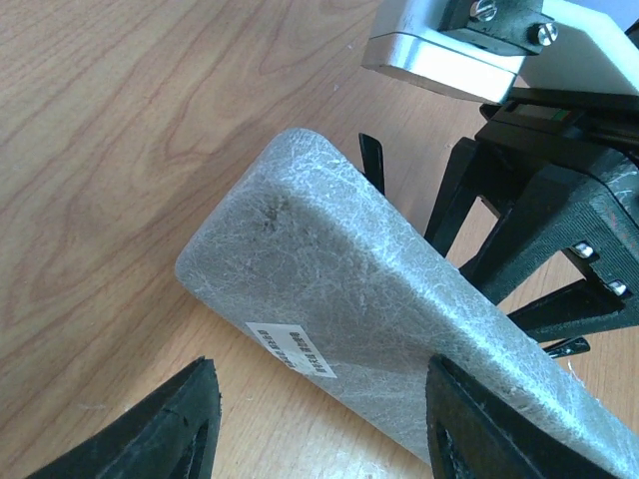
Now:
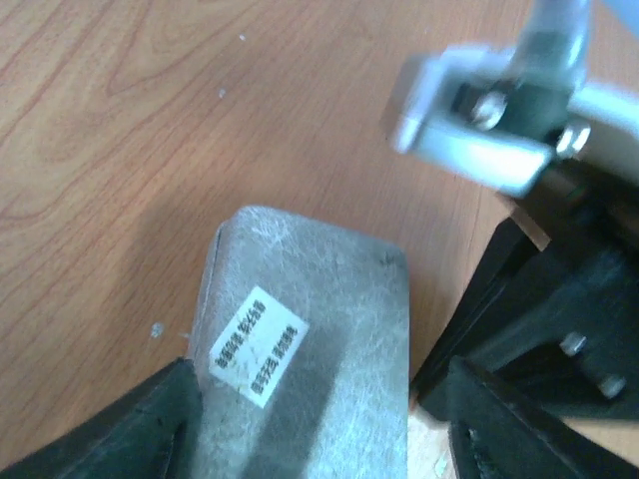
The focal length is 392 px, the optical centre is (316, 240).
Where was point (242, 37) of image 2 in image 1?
[350, 46]
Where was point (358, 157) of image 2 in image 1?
[429, 155]
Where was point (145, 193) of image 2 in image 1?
hidden
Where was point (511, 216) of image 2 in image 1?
moved
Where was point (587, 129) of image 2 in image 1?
moved
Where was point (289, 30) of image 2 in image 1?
hidden
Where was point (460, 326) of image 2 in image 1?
moved
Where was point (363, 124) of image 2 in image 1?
[433, 130]
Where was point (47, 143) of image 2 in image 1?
[220, 102]
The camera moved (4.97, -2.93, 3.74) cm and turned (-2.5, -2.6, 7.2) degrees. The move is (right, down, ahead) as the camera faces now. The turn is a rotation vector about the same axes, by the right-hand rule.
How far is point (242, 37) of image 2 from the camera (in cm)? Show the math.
Same point in image 1: (350, 46)
Lens distortion: small
Without the rotation = (350, 46) rotated by (2.5, 2.6, -7.2) degrees = (343, 20)
Shift in x = 343 - 242 = 101 px
Pixels from centre = 343 - 316 = 27 px
Depth = (focal length * move right - pixels from centre * move ahead) / shift = (392 * 4.97 - 27 * 3.74) / 101 = (1948.24 - 100.98) / 101 = 1847.26 / 101 = 18.3 cm
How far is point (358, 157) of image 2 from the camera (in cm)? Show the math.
Same point in image 1: (429, 155)
Lens distortion: small
Without the rotation = (429, 155) rotated by (2.5, 2.6, -7.2) degrees = (437, 121)
Shift in x = 437 - 358 = 79 px
Pixels from centre = 437 - 316 = 121 px
Depth = (focal length * move right - pixels from centre * move ahead) / shift = (392 * 4.97 - 121 * 3.74) / 79 = (1948.24 - 452.54) / 79 = 1495.7 / 79 = 18.9 cm
